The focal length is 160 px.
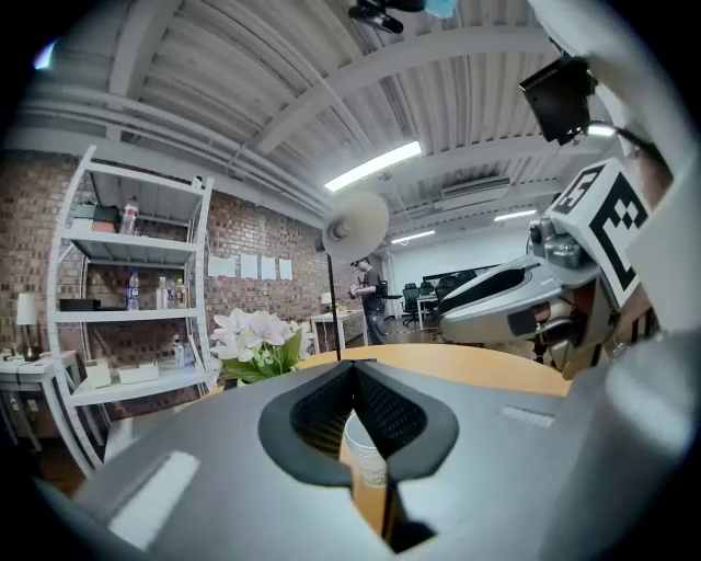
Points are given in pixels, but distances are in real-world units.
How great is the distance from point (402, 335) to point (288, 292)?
8.414 feet

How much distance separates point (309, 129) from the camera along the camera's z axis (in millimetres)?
1504

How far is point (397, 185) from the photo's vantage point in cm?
237.0

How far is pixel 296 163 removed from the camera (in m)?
2.009

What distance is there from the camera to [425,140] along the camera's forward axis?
68.40 inches

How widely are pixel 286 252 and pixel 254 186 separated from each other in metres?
1.023

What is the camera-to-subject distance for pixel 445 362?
0.487 m

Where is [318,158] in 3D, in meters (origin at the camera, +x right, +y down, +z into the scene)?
(-0.416, -1.719, 1.981)

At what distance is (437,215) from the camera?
10.915 feet

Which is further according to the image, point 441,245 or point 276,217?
point 441,245

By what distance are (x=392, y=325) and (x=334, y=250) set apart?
14.766 feet

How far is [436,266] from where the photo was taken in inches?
182.14

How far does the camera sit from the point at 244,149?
4.043 feet

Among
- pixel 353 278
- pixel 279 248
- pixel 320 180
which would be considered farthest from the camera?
pixel 353 278

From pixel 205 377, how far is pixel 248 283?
114.5cm

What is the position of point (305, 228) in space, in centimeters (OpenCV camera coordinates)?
(-72.8, -89.3, 268.3)

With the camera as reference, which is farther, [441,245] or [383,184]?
[441,245]
